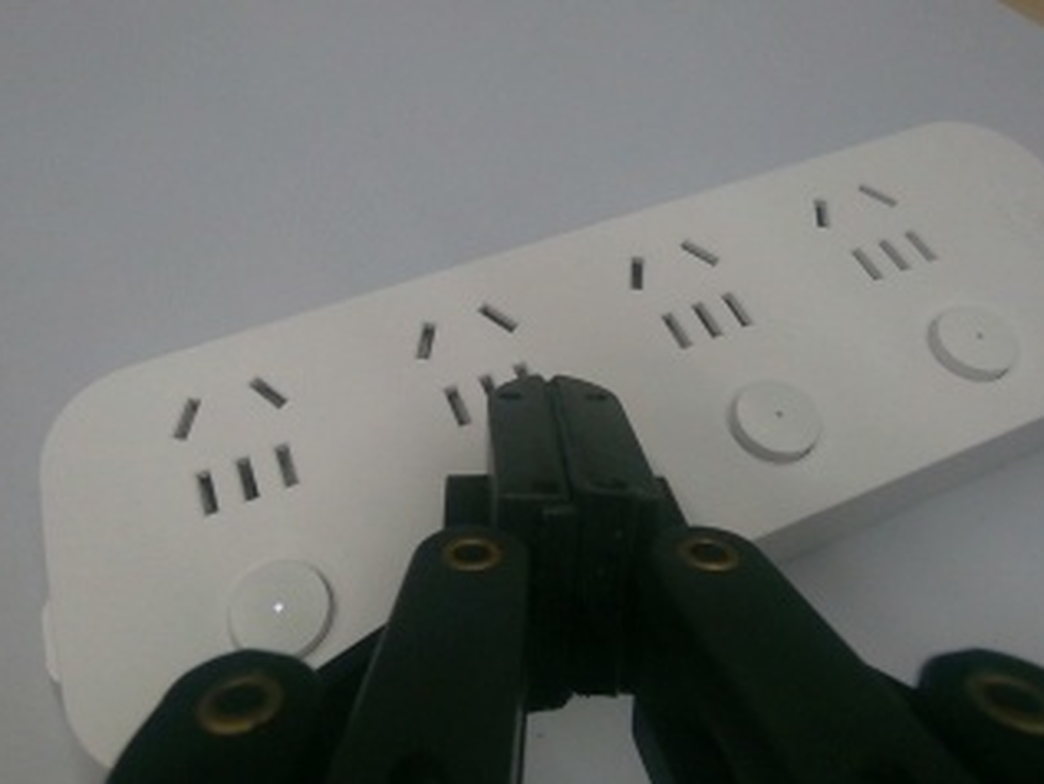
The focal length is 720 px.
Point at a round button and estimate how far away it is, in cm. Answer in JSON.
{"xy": [278, 604], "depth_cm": 10.3}
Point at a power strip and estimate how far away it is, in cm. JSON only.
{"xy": [857, 321], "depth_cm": 13.0}
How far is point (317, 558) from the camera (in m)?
0.11
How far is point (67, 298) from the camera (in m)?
0.17
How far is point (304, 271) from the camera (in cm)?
17.4
